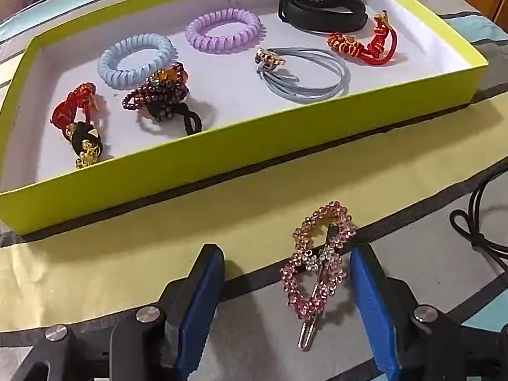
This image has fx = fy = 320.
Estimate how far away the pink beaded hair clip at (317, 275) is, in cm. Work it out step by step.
True span ≈ 2.3 cm
Opposite edges: (284, 265), (340, 282)
Span in pixels = sqrt((340 - 284)^2 + (282 - 265)^2) = 59 px
Depth = focal length * true span / span in pixels = 320 * 2.3 / 59 = 12.5 cm
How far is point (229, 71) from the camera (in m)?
0.19
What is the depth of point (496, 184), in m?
0.15
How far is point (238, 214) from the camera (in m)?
0.14
